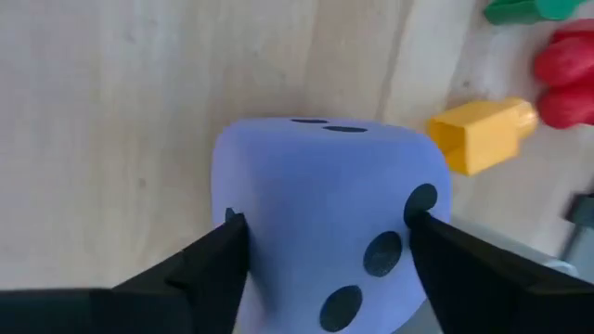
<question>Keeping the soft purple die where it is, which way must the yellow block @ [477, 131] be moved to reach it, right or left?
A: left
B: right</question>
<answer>A: left</answer>
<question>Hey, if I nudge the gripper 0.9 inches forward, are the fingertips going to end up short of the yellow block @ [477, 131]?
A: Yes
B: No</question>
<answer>A: Yes</answer>
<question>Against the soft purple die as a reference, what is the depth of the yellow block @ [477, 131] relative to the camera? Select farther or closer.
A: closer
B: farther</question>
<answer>B: farther</answer>
